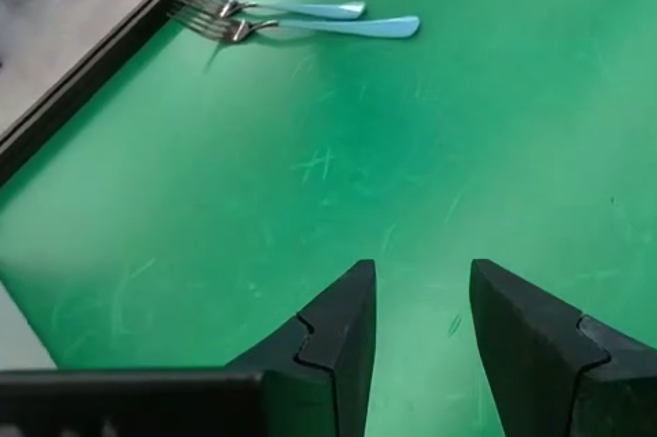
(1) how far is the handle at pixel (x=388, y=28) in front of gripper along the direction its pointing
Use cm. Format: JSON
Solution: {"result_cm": 25.2}
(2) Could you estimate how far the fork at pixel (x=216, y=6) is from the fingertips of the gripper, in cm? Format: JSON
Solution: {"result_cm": 37.6}
